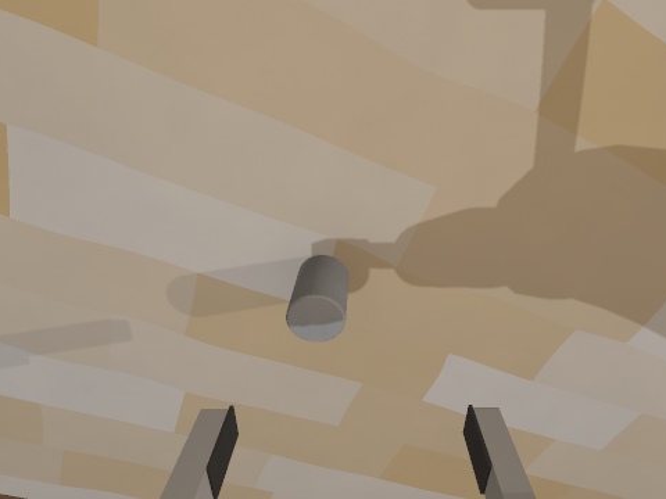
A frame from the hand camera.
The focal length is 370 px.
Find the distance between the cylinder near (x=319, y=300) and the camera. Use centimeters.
16.5 cm or so.

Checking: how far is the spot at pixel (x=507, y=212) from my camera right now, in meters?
The spot at pixel (x=507, y=212) sits about 0.177 m away.

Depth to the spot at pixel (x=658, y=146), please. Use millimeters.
Approximately 156 mm.

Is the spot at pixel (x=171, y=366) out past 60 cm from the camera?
nope

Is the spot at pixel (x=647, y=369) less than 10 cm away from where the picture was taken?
nope

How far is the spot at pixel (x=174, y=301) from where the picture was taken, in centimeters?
Maybe 21.8 cm.

